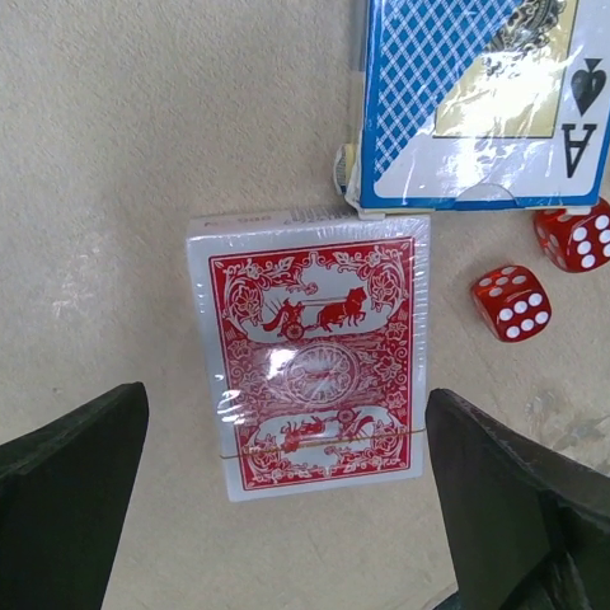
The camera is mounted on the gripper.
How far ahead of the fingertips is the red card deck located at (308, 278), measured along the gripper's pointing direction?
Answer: 2.4 cm or so.
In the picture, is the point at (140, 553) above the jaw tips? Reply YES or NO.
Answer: NO.
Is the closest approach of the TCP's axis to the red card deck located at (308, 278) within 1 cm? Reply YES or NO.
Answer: NO.
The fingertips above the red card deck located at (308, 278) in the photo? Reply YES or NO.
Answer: NO.
